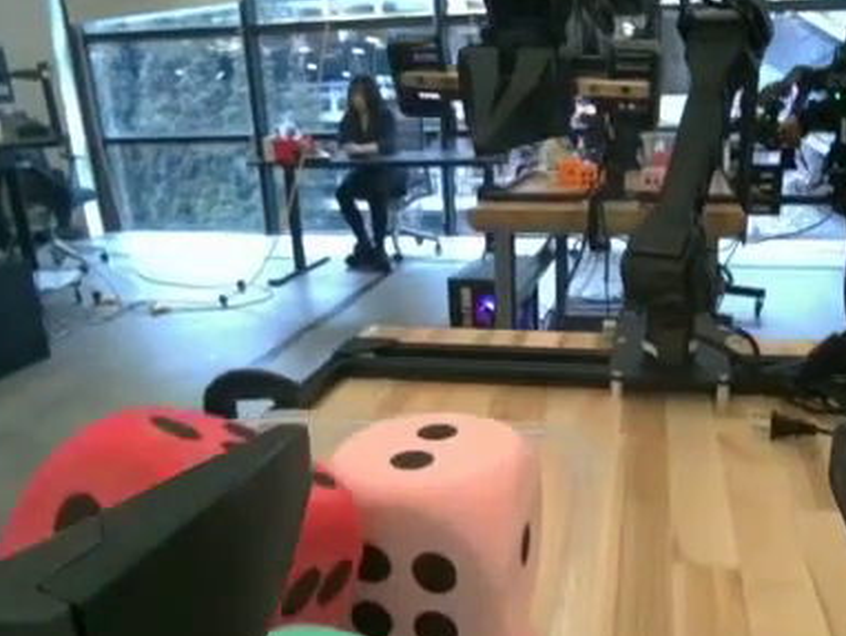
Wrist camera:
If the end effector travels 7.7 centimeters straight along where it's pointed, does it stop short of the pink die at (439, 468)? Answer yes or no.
yes

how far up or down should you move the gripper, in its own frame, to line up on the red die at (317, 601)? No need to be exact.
down by 0.10 meters

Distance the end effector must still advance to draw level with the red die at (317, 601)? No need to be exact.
0.09 meters

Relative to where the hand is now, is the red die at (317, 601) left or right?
left

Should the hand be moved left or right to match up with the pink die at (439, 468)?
left

